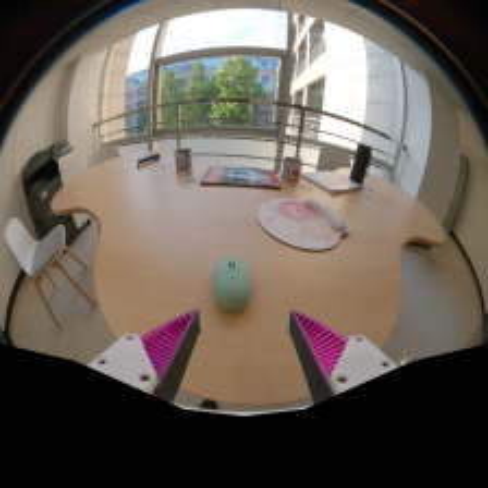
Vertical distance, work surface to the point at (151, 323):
0 inches.
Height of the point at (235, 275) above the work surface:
1 inch.
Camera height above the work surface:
10 inches.
